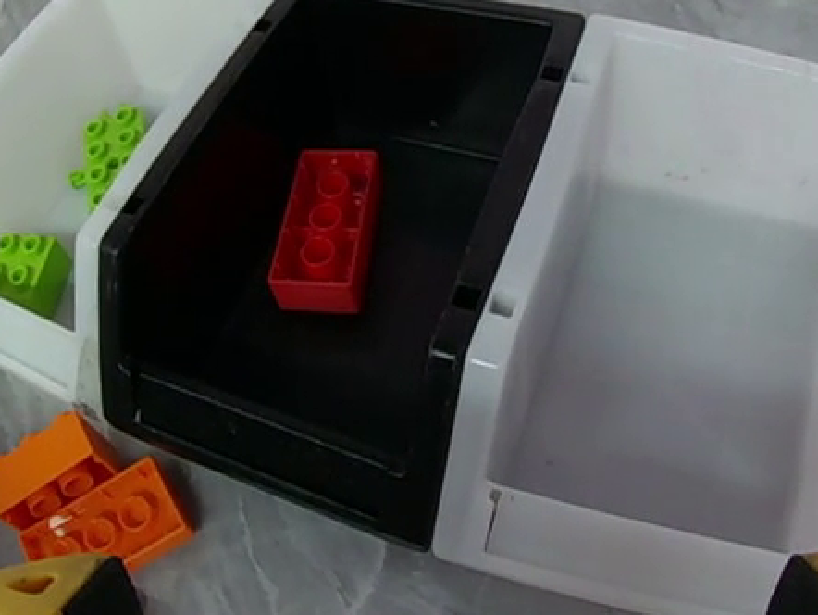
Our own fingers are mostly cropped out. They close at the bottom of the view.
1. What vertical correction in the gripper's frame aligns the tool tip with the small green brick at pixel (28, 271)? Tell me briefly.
You'd move 6.8 cm down.
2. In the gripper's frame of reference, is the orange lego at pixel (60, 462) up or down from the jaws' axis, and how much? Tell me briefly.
Go 9.4 cm down.
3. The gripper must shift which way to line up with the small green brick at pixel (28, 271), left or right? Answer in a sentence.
In this image, the small green brick at pixel (28, 271) sits on the gripper's left.
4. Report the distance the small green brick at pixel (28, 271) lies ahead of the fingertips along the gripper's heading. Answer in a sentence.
To be level with the small green brick at pixel (28, 271), the gripper must still advance 19.4 cm.
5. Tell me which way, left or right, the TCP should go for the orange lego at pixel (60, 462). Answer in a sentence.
With respect to the fingers, the orange lego at pixel (60, 462) is located on the left.
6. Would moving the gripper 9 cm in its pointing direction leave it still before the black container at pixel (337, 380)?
yes
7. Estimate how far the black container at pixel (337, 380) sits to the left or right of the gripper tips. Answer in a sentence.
To line the gripper up with the black container at pixel (337, 380), it needs to move 4.2 cm to the left.
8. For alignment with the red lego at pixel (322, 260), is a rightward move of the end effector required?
no
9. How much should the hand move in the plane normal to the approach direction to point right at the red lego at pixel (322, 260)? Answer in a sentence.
It's 4.9 cm to the left and 6.0 cm down in the gripper's frame.
